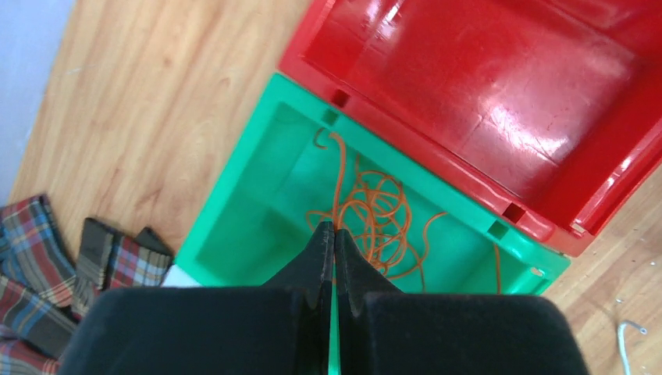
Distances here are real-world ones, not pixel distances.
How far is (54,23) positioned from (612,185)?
15.56 inches

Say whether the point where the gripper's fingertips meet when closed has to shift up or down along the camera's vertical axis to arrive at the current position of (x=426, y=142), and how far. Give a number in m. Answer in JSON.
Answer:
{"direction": "up", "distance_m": 0.039}

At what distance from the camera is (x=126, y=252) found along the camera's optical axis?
0.929 ft

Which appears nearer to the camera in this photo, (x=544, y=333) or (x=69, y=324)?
(x=544, y=333)

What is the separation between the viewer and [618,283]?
206mm

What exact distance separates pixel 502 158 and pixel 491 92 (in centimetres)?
4.1

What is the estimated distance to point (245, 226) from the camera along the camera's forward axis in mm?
213

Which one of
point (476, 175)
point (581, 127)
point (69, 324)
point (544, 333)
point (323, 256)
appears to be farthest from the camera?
point (69, 324)

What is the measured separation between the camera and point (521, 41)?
196 mm

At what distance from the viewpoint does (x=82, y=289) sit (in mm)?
300

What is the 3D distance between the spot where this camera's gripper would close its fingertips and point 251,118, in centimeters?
6.9

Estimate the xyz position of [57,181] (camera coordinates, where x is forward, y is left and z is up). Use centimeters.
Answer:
(30.3, 25.4, 0.8)

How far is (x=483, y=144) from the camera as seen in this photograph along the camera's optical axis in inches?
8.23

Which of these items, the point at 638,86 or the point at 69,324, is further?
the point at 69,324

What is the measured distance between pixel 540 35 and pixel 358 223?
15.8 cm

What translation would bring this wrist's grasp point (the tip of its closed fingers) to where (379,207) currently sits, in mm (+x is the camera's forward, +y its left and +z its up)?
(80, -29, 7)

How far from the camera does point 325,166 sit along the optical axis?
0.23m

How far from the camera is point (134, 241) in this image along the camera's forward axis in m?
0.28

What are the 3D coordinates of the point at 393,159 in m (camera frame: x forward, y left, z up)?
(0.150, -0.025, 0.014)

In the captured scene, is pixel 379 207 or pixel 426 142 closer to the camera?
pixel 426 142

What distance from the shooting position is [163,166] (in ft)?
0.90

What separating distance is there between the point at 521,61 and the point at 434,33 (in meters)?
0.05

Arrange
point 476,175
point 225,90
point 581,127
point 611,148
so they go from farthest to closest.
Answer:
point 225,90 > point 581,127 > point 611,148 > point 476,175

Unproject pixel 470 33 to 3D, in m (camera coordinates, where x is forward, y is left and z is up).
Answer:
(0.201, -0.080, 0.095)

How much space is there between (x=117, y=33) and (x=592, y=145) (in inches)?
13.36

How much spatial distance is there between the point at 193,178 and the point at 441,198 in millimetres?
200

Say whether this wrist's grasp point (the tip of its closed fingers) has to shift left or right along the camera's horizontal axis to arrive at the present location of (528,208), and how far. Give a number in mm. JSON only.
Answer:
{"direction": "right", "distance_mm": 79}
